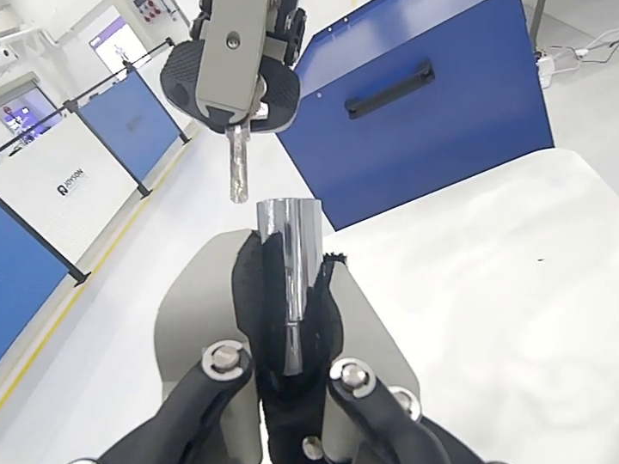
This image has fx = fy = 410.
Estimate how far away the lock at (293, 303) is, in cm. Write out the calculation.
True size ~ 5.0 cm
Endpoints: (288, 197), (297, 374)
Size in the image = sqrt((297 - 288)**2 + (374 - 197)**2) = 177 px
Distance = focal length * true size / size in the image = 410 * 5.0 / 177 = 11.6 cm
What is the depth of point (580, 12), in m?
2.281
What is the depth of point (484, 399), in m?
0.378
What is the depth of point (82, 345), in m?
2.488
